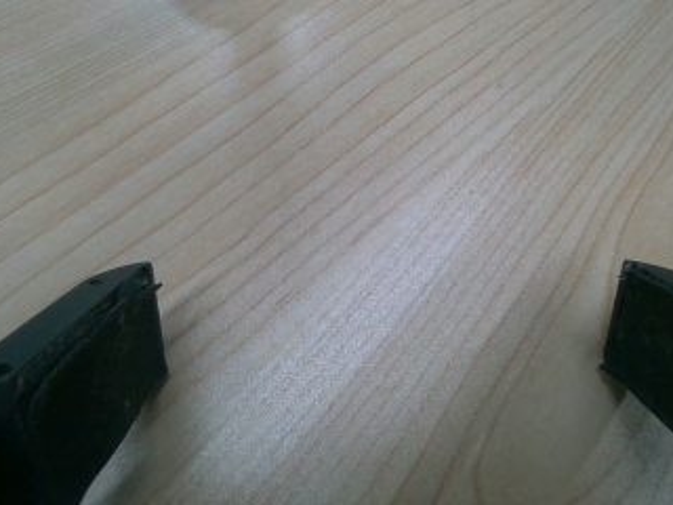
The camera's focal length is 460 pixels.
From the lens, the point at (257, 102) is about 12.8 cm away.
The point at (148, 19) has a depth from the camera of 14.3 cm.
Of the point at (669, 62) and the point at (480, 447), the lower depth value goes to the point at (480, 447).
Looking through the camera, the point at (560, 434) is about 8.9 cm away.
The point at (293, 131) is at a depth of 12.3 cm.
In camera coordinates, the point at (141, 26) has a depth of 14.1 cm.
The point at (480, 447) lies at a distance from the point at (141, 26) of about 15.0 cm.
